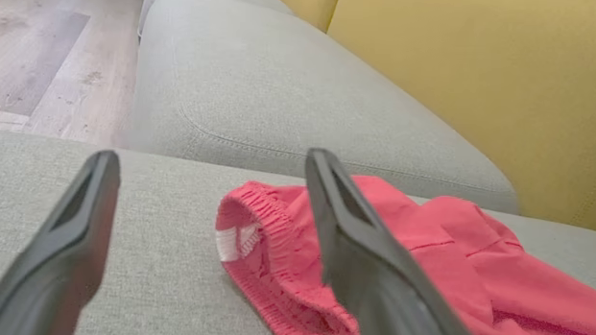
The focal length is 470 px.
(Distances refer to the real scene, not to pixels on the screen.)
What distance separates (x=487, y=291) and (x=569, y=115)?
0.60 meters

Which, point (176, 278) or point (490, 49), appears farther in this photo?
point (490, 49)

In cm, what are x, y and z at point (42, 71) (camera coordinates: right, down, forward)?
(-80.4, -30.2, 135.8)

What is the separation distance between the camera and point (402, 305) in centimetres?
7.6

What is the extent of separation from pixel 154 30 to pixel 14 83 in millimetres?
495

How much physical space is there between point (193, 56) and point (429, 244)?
0.61 m

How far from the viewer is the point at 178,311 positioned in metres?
0.24

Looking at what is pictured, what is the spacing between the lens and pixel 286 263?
25.7 cm

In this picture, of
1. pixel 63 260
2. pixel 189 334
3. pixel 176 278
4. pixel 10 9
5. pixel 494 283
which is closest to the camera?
pixel 63 260

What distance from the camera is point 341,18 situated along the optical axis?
158.6 cm

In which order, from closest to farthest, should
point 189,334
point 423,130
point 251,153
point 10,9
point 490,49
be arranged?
point 189,334, point 251,153, point 423,130, point 490,49, point 10,9

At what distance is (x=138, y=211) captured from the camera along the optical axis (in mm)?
310

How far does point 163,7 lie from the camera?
1.23m

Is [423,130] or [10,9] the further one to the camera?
[10,9]

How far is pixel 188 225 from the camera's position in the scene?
0.32 metres

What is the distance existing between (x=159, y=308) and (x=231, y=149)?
35.7 cm

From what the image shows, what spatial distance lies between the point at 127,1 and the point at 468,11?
219.7 cm

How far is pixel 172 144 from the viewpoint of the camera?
59.5cm

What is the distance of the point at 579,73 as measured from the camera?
78.8cm

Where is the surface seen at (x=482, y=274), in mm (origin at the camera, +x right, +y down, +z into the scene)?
(112, 65, 322)

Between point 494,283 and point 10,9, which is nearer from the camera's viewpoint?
point 494,283

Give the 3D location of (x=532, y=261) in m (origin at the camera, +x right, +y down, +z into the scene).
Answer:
(0.146, 0.059, 0.332)

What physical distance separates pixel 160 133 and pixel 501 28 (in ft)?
2.25
